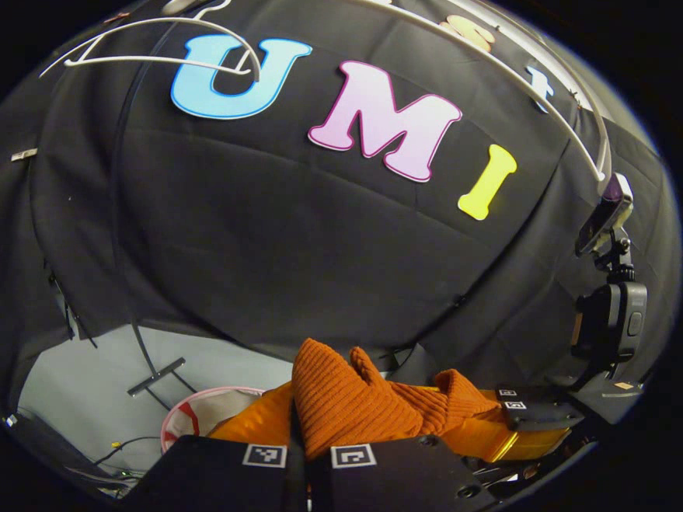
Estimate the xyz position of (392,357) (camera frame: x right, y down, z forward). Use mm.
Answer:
(260, 557, 1106)

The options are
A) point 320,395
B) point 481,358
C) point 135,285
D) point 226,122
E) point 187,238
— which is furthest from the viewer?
point 481,358

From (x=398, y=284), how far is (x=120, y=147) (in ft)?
2.869

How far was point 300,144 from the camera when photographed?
519mm

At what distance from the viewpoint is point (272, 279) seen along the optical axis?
736 mm

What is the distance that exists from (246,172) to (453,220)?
612 mm

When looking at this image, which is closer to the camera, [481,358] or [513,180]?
[513,180]

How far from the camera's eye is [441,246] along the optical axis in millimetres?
773

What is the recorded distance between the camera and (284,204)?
1.971 feet

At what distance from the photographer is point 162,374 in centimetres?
70.2

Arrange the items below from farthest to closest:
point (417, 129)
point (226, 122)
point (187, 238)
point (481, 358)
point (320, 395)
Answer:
point (481, 358) > point (187, 238) > point (417, 129) > point (226, 122) > point (320, 395)

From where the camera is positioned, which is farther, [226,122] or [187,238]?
[187,238]

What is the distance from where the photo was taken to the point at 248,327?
0.860 metres

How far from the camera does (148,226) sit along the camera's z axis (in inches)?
22.36

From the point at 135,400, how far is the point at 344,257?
1.026 metres

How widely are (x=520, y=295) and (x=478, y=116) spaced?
76.0 cm

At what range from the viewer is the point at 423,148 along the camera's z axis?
575 mm

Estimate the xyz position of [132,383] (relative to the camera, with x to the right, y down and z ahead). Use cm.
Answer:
(-81.5, 57.9, 59.4)

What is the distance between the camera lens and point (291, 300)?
797 millimetres

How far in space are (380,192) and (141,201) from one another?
670mm

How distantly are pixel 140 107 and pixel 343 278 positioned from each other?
828 mm

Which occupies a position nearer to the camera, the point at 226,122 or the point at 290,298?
the point at 226,122

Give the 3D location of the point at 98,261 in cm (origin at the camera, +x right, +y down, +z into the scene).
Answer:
(-90.1, 0.9, 59.5)
